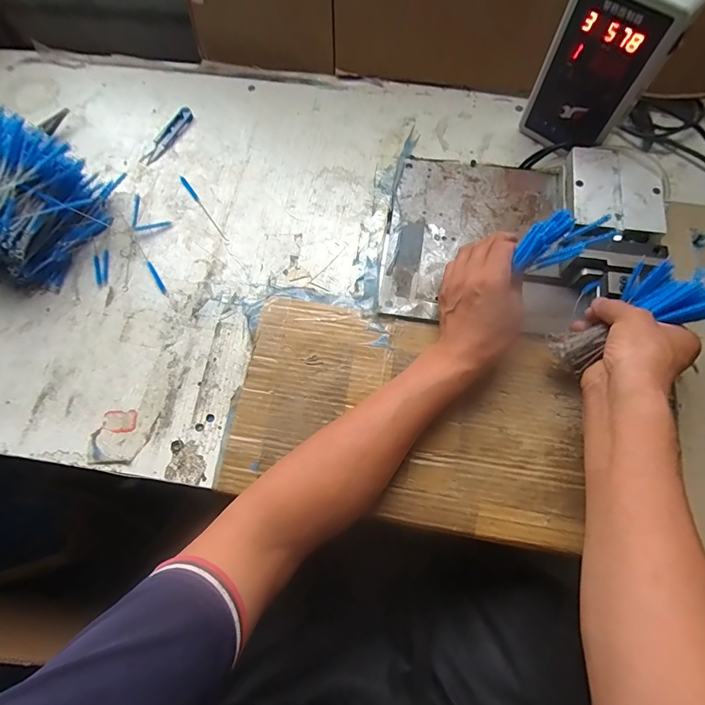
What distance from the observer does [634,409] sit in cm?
29.4

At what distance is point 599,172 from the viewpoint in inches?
17.48

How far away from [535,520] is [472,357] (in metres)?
0.170

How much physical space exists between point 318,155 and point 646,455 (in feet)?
1.661

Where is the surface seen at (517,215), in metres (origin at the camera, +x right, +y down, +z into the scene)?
(0.205, -0.170, 0.476)

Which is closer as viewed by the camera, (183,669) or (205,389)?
(183,669)

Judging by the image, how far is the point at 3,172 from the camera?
0.418 metres

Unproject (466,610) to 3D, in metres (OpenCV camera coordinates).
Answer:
(0.126, 0.284, 0.421)

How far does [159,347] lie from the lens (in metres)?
0.443

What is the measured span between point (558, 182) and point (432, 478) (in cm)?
40.3

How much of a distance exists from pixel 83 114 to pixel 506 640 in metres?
0.887

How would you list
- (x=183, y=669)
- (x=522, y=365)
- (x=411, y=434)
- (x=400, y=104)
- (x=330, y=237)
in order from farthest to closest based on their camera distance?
(x=400, y=104)
(x=330, y=237)
(x=522, y=365)
(x=411, y=434)
(x=183, y=669)

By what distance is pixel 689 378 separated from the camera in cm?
40.3

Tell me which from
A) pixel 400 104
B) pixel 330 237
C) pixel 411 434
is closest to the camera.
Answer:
pixel 411 434

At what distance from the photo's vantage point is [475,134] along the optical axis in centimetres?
53.7

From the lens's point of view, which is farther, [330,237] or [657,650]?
[330,237]

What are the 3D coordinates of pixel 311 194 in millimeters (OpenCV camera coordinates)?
(-54, -211, 511)

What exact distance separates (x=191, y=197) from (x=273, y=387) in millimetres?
294

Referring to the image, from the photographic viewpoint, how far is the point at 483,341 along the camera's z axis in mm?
360

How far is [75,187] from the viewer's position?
1.532 ft

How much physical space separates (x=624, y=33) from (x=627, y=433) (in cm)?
39.4

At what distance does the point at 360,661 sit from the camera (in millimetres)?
393

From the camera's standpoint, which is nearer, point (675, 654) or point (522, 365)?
point (675, 654)
